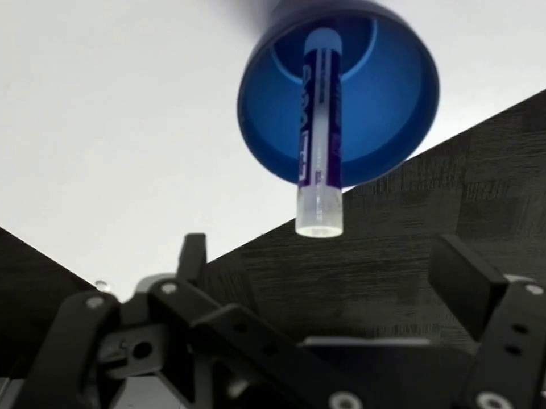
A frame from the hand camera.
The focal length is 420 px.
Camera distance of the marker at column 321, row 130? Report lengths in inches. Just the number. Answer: 6.9
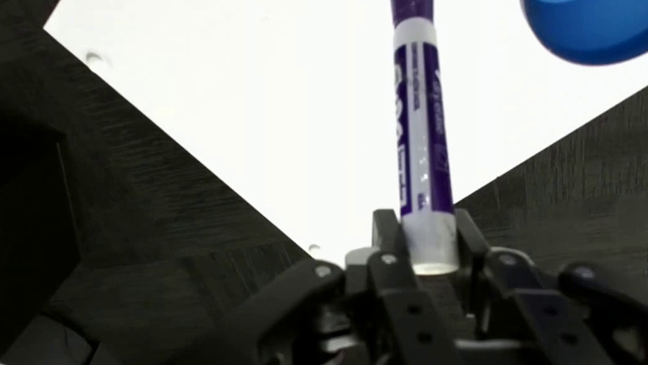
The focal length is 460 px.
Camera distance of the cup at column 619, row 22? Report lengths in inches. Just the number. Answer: 8.7
